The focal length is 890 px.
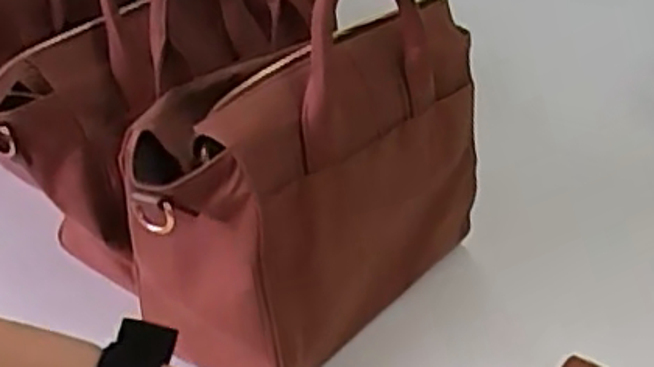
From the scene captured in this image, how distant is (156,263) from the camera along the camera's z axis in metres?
0.587

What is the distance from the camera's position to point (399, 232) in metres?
0.615

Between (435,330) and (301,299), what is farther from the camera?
(435,330)

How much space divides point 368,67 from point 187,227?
15.3cm

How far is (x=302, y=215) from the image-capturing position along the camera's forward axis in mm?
521

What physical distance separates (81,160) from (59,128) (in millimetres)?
25

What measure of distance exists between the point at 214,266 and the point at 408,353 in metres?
0.263

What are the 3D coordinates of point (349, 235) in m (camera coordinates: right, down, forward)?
(0.014, 0.033, 0.556)

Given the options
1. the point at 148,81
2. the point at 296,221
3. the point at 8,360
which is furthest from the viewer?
the point at 148,81

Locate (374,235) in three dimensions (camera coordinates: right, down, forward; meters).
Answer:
(0.031, 0.034, 0.585)

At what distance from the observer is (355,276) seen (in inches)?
22.33

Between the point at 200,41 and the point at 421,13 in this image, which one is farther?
the point at 200,41

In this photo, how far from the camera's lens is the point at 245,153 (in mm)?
500

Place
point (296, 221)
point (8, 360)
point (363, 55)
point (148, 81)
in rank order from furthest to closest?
point (148, 81)
point (363, 55)
point (296, 221)
point (8, 360)

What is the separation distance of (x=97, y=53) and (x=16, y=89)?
6.5cm

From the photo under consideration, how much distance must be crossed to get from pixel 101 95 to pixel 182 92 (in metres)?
0.064

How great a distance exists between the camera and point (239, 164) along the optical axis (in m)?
0.494

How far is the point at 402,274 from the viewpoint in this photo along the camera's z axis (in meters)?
0.644

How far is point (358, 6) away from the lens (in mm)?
576

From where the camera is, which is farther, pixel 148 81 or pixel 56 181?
pixel 148 81

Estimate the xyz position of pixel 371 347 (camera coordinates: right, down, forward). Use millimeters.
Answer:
(37, 135, 732)

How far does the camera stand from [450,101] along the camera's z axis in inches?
25.02

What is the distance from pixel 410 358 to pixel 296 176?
29.2 centimetres
